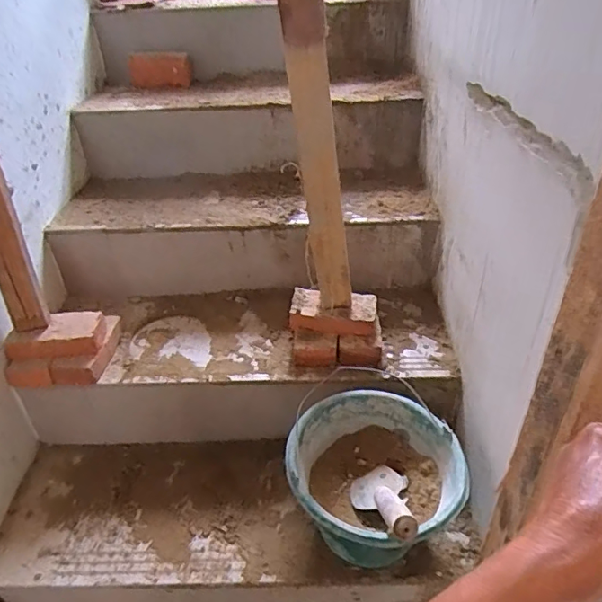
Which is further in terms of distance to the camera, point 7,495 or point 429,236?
point 429,236

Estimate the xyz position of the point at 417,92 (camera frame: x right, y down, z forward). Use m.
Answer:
(0.265, -0.474, 1.144)

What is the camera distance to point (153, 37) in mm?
1259

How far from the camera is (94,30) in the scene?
122.3 cm

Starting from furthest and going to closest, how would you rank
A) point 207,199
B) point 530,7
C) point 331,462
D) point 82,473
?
point 207,199 > point 82,473 > point 331,462 > point 530,7

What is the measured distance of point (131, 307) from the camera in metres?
1.084

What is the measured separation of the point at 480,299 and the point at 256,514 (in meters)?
0.525

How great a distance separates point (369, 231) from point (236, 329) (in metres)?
0.336

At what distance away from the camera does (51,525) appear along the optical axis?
0.872 metres

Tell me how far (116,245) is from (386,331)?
1.922ft

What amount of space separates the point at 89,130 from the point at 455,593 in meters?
1.177

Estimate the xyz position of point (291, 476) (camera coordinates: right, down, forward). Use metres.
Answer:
(-0.014, 0.256, 0.731)

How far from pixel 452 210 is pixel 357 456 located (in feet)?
1.579

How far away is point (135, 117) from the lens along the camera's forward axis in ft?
3.769

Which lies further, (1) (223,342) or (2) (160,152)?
(2) (160,152)

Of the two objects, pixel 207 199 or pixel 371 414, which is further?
pixel 207 199

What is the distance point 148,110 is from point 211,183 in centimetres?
21.6

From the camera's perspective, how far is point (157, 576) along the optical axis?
789 mm

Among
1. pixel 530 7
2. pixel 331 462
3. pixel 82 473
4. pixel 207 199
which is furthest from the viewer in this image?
pixel 207 199

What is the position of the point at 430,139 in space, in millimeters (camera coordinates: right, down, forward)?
(282, -350, 1088)

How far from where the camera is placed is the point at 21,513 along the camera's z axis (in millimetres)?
883

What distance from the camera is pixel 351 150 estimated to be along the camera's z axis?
118.6 centimetres

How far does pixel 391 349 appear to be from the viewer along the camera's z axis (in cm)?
95.4
